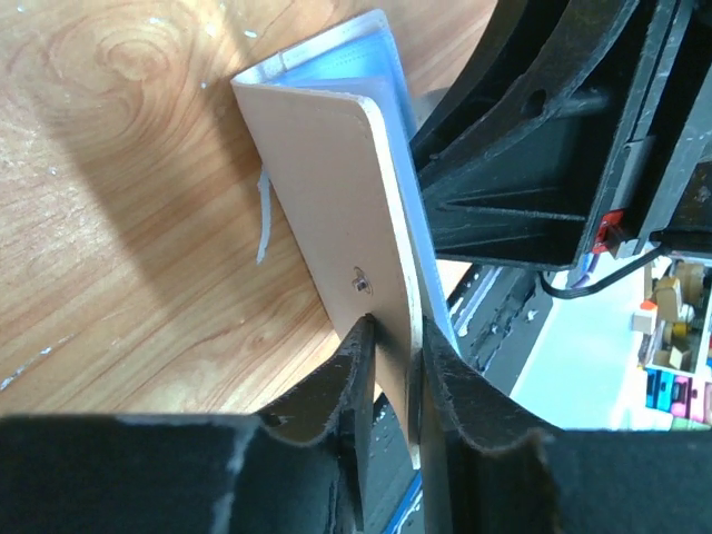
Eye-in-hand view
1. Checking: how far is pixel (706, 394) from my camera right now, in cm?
It's 340.9 centimetres away.
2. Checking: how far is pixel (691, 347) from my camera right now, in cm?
It's 391.6 centimetres away.
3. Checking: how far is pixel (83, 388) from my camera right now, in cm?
It's 13.0 centimetres away.
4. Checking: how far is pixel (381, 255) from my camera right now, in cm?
It's 11.8 centimetres away.
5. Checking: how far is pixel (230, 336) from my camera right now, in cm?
It's 16.3 centimetres away.
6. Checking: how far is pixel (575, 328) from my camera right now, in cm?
It's 47.5 centimetres away.
